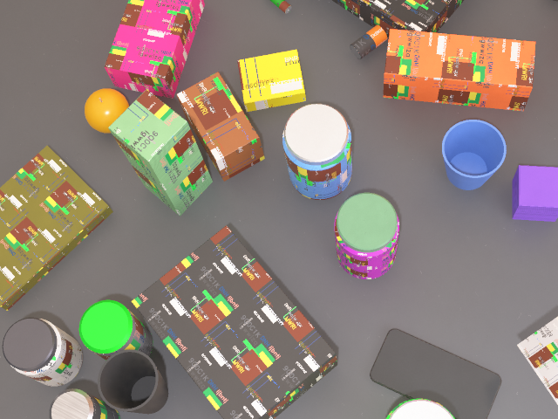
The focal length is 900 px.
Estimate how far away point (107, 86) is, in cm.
133.9
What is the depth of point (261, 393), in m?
1.084
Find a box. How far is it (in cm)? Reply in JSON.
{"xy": [235, 331], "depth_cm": 111.2}
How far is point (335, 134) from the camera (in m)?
1.134
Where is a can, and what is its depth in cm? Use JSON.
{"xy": [113, 330], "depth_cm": 108.7}
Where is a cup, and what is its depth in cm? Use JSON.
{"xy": [132, 383], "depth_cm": 117.4}
